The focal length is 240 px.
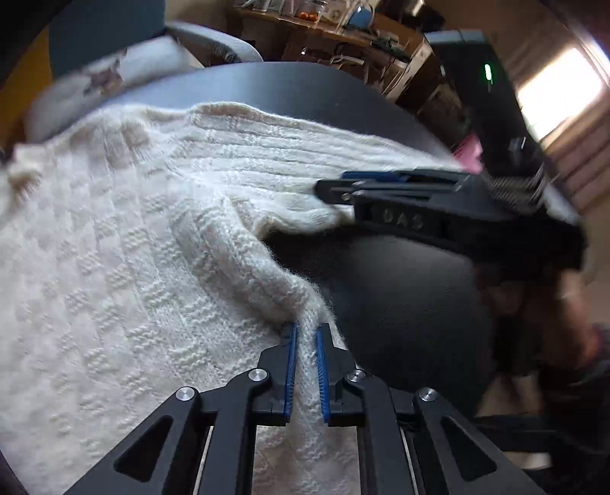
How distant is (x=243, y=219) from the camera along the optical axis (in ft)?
0.416

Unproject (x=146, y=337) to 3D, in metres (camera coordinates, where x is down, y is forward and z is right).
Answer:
(0.035, 0.091, -0.077)

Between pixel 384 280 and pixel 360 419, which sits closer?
pixel 360 419

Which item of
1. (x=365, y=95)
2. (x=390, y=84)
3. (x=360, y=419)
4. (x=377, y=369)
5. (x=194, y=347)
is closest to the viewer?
(x=360, y=419)

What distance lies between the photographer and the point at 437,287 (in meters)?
0.186

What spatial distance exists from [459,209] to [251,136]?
0.567 feet

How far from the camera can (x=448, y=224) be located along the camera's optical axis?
83 mm

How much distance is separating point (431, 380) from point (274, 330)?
0.435 ft

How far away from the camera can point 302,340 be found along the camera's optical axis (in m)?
0.106

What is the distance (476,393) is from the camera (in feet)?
0.524

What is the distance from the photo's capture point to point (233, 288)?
11.1 cm

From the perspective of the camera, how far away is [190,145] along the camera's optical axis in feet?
0.488

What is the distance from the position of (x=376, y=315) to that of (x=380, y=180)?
89 millimetres

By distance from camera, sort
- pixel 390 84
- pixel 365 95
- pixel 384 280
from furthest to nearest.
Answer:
1. pixel 390 84
2. pixel 365 95
3. pixel 384 280

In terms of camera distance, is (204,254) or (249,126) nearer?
(204,254)

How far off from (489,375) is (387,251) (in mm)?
186

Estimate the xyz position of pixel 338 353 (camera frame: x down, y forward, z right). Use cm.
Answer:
(3.6, 9.2, 1.4)

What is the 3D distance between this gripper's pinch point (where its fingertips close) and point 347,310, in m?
0.033

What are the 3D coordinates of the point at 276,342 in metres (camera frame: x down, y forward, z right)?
(0.038, 0.114, -0.014)

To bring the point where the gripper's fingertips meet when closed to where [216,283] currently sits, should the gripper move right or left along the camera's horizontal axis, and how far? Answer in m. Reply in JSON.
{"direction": "left", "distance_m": 0.044}

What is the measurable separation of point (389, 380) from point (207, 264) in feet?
0.440

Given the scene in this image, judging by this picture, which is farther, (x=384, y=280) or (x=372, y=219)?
(x=384, y=280)

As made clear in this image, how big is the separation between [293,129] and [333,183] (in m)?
0.094

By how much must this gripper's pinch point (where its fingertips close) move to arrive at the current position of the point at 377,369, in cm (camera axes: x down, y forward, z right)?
(3.3, 0.8, 4.8)

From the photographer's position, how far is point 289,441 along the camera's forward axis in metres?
0.090

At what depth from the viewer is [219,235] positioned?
109mm

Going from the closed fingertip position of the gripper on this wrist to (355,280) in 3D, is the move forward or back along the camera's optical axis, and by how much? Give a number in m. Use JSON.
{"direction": "forward", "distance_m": 0.028}
